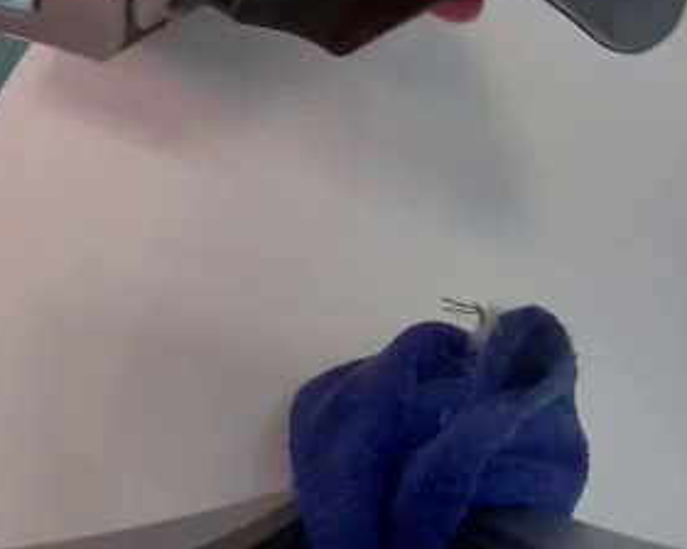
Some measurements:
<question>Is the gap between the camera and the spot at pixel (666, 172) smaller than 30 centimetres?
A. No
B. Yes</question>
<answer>B</answer>
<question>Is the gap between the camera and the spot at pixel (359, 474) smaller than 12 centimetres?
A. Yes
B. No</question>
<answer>A</answer>
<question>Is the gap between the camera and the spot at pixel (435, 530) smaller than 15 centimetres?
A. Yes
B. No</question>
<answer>A</answer>
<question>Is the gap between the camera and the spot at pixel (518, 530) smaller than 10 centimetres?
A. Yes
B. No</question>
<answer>A</answer>
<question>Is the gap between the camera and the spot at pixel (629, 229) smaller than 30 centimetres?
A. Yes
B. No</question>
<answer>A</answer>
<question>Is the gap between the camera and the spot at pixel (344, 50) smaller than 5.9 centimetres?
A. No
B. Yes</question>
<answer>A</answer>
